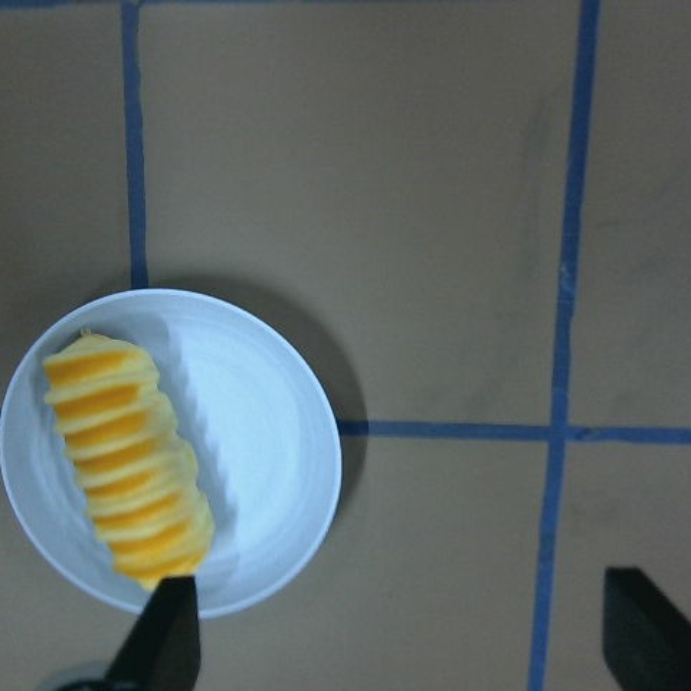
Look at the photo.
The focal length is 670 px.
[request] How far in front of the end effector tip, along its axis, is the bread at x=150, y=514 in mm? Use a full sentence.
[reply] The along-axis distance from the fingertips to the bread works out to 209 mm.
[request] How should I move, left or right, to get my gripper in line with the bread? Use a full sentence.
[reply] Relative to my fingers, the bread is on my left.
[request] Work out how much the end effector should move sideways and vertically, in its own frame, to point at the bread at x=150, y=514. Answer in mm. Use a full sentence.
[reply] It's 123 mm left and 61 mm down in the gripper's frame.
